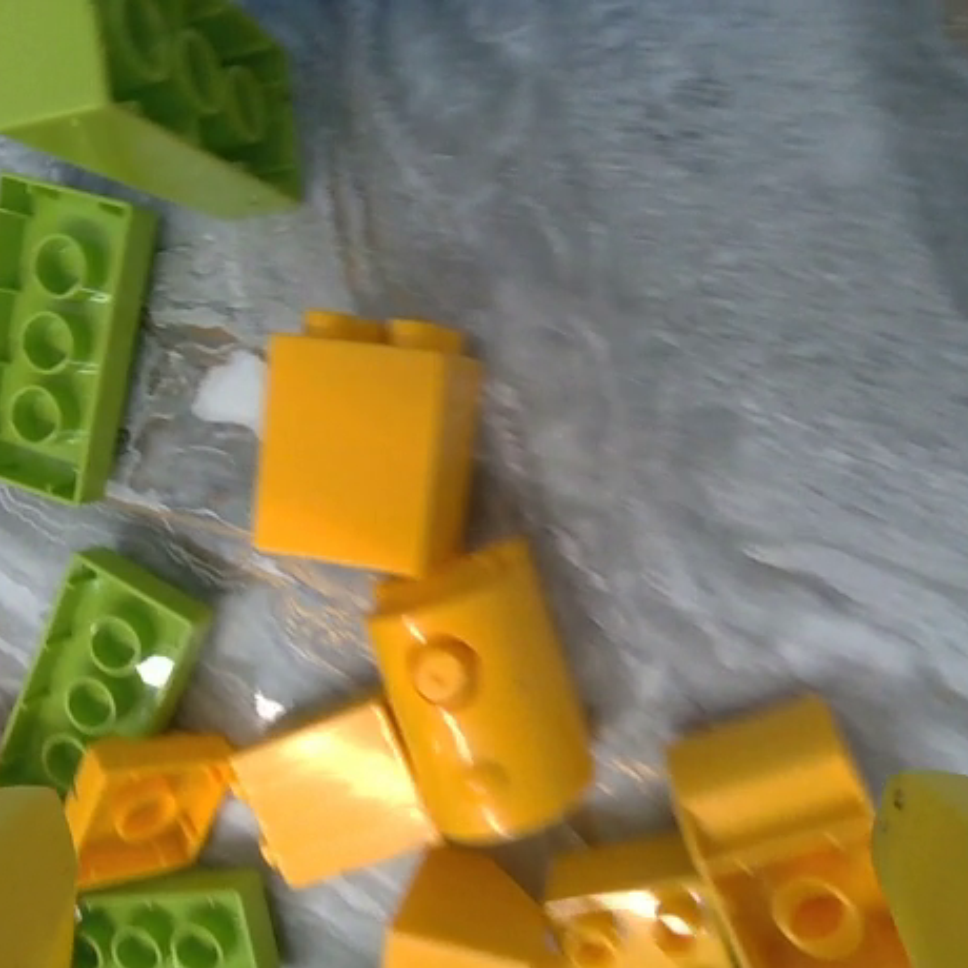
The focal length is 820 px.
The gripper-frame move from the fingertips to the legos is 2 cm to the left, 2 cm up and 6 cm forward.
